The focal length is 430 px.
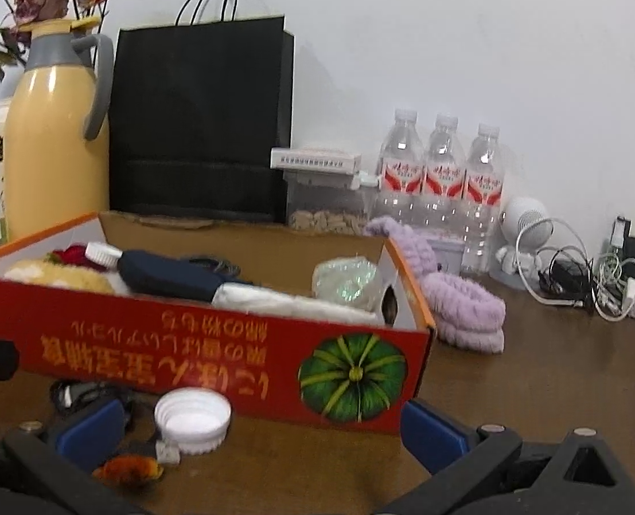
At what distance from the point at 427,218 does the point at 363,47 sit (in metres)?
0.27

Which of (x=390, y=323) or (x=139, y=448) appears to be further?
(x=390, y=323)

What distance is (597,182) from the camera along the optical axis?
1.975 ft

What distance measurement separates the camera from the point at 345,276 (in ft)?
1.21

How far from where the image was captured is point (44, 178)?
40.3 centimetres

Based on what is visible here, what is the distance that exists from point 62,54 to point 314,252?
375 millimetres

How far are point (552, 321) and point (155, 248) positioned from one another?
47.3cm

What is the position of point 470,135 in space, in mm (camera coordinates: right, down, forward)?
(236, -189, 608)

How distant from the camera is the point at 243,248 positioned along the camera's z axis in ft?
1.45

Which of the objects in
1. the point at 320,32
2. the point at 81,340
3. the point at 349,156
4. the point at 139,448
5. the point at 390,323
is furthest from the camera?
the point at 320,32

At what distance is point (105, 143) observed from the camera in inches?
18.09

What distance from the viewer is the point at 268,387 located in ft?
0.75

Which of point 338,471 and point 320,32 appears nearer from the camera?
point 338,471

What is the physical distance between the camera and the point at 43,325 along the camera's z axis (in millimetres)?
227

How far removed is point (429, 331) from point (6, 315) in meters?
0.27

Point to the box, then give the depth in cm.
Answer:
(194, 351), 22.4 cm

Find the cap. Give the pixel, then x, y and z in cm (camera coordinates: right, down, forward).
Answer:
(193, 421), at (-6.4, 8.5, 20.4)

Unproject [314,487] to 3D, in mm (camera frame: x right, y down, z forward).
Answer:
(1, 113, 189)

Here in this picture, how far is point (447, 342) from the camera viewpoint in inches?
14.49
